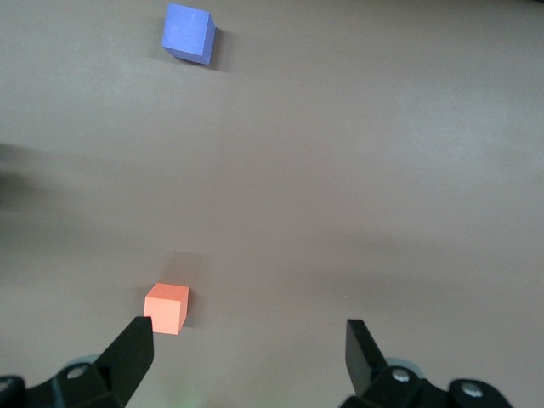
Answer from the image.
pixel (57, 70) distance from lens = 53 centimeters
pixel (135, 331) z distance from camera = 13 centimeters
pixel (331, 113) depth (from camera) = 56 centimeters
